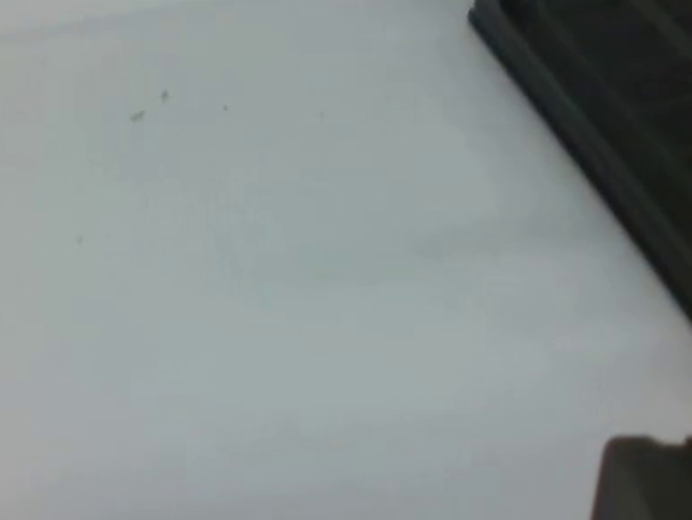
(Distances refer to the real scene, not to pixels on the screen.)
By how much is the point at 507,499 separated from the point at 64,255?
0.201 meters

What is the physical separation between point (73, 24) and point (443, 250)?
0.265m

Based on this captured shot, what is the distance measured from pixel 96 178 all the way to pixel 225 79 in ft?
0.295

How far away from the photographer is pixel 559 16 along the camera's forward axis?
1.638 feet

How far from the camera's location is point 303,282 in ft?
1.282

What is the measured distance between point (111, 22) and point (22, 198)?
14.7cm

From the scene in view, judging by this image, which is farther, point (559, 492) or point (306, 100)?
point (306, 100)

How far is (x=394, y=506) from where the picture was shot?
12.24 inches

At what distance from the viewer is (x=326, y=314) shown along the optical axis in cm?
37.6

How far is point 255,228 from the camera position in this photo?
41.7 cm

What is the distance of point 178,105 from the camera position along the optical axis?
49.5cm

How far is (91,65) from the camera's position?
1.758 ft

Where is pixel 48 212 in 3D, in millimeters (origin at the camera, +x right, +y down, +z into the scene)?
(-123, -20, 439)

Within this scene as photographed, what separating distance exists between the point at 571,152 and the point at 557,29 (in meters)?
0.065

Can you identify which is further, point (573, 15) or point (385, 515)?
point (573, 15)

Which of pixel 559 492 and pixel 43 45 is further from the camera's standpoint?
pixel 43 45

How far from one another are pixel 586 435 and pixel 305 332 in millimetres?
100

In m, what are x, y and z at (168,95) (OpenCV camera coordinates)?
(-0.084, -0.078, 0.503)

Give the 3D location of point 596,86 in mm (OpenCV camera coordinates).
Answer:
(99, -69, 435)

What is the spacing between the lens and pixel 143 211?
43.3 cm

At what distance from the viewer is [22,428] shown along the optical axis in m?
0.347
